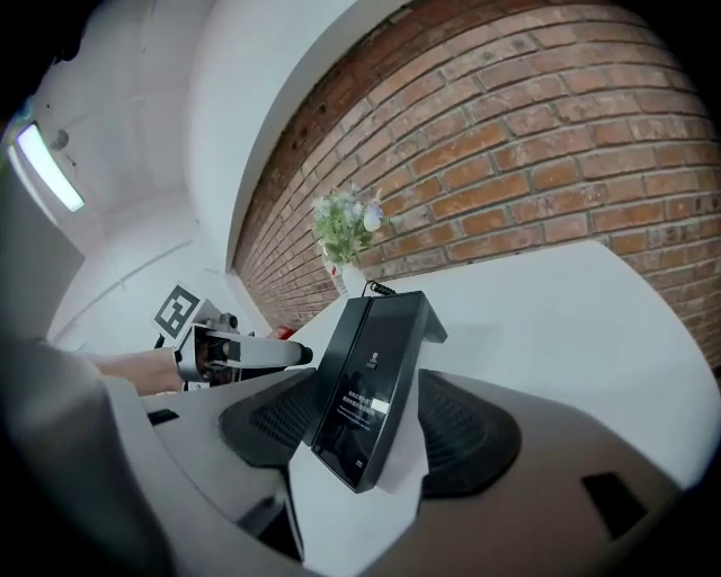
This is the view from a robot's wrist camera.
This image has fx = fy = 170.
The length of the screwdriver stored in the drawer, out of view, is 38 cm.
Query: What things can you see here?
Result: I can see a black device with a screen, a coiled cord, a vase of flowers, a white table, a brick wall, a ceiling light, a square black-and-white marker, a person's arm and black gripper fingers.
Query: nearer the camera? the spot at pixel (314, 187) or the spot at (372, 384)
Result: the spot at (372, 384)
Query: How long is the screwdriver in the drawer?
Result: The screwdriver is 38 cm long.
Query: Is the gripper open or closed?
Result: The gripper is partly open, with a black device between its two fingers.
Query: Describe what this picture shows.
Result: A fisheye view shows a gripper with black fingers around a black rectangular device with a screen, over a white table by a brick wall, with flowers behind it and another device with a square marker held by a hand on the left.
